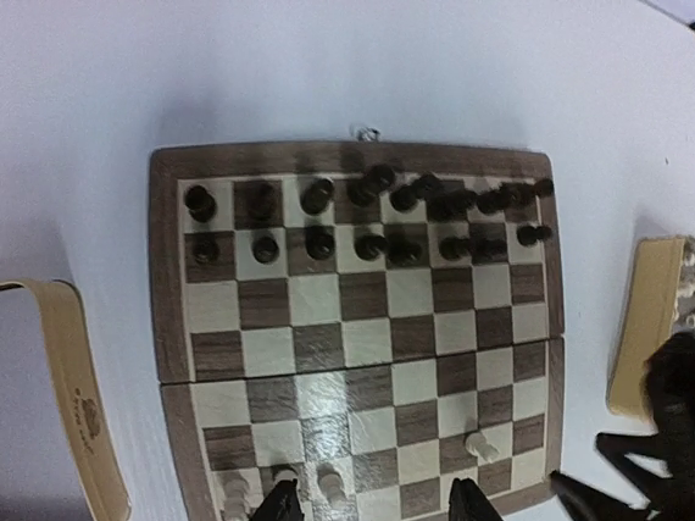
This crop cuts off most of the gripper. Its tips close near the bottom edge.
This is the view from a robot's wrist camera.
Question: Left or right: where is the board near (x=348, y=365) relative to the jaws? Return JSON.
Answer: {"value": "left"}

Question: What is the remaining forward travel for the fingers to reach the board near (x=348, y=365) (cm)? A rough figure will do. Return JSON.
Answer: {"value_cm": 15}

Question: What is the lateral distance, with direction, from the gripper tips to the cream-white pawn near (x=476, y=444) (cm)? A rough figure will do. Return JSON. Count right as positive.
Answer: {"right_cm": 7}

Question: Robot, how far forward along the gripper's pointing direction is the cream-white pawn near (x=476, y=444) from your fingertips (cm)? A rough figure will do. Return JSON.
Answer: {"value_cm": 14}

